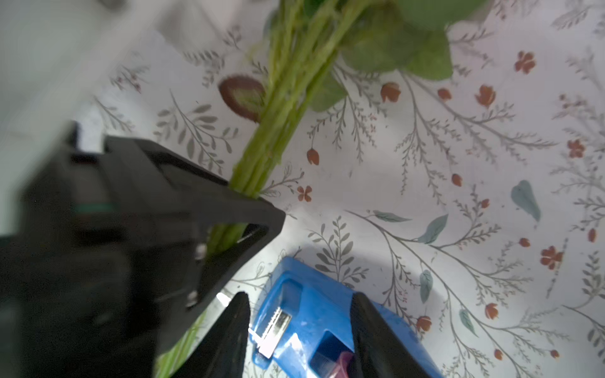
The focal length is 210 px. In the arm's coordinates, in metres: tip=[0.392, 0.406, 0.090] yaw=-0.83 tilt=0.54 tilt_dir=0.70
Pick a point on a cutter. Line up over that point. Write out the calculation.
Cutter: at (274, 323)
Going straight down, the gripper lands at: (299, 273)
Error right in the image ≈ -0.015 m
Error up in the image ≈ -0.023 m
Image right, in the arm's axes = (cos(yaw), sin(yaw)) = (cos(-0.83), sin(-0.83)) = (0.675, -0.738)
Image up, in the arm's axes = (-sin(yaw), cos(yaw)) = (0.738, 0.675)
Move = error right × image right + error up × image up = -0.015 × (0.675, -0.738) + (-0.023) × (0.738, 0.675) = (-0.027, -0.004) m
Target = tip + move = (0.392, 0.406) + (-0.027, -0.004) = (0.365, 0.402) m
Length of the move = √((-0.027)² + (-0.004)²) = 0.027 m
Already lined up (within 0.02 m)? 0.027 ≥ 0.02, so no
